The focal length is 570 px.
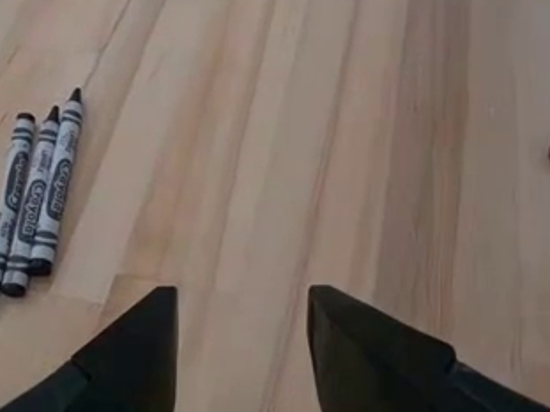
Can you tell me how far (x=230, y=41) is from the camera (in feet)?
0.885

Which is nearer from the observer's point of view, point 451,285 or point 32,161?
point 451,285

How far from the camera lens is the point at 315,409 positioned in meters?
0.180

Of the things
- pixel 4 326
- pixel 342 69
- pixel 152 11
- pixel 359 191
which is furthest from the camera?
pixel 152 11

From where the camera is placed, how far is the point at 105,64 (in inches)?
10.44

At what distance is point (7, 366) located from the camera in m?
0.187

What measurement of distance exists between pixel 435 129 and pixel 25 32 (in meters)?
0.204

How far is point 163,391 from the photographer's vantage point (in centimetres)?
8.3

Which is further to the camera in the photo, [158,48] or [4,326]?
[158,48]

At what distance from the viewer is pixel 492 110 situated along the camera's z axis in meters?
0.242

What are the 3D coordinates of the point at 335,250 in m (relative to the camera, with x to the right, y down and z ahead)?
(0.021, 0.016, 0.210)

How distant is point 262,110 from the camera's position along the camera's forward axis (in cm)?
24.6

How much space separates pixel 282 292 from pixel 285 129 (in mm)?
73

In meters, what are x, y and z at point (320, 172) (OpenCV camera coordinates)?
(0.017, -0.013, 0.228)

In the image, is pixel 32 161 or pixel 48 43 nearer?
pixel 32 161

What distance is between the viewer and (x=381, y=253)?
0.684ft

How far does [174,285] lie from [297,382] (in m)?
0.055

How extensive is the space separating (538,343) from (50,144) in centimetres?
19.4

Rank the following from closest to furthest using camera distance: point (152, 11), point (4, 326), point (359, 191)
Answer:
point (4, 326) → point (359, 191) → point (152, 11)

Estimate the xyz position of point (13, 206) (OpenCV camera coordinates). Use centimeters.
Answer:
(-10.3, 0.0, 21.4)

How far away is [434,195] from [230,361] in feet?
0.318

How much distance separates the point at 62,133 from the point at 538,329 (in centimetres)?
19.1

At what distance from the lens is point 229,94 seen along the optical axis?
251 mm
